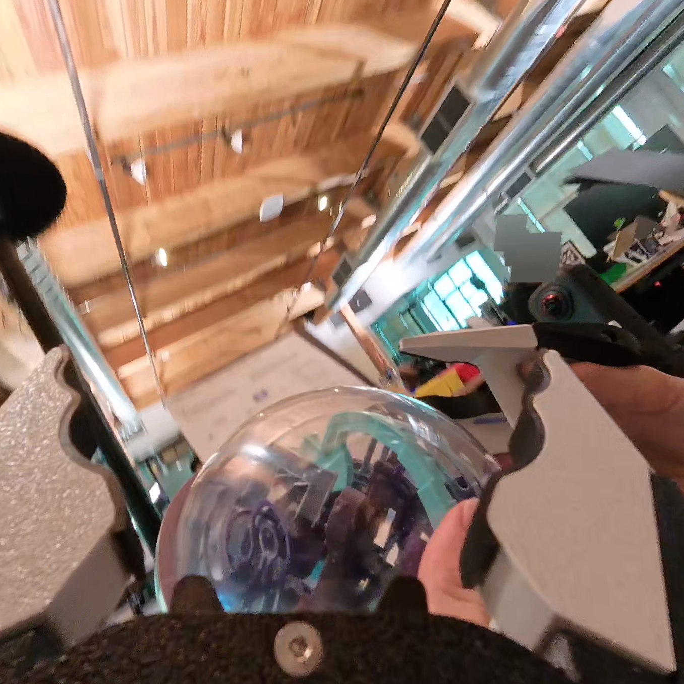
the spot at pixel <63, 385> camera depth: 9.5 centimeters
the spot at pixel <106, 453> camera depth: 78.0 centimeters
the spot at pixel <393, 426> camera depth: 17.4 centimeters
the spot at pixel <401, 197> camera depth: 497.9 centimeters
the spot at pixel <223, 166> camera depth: 376.2 centimeters
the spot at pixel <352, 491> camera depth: 15.7 centimeters
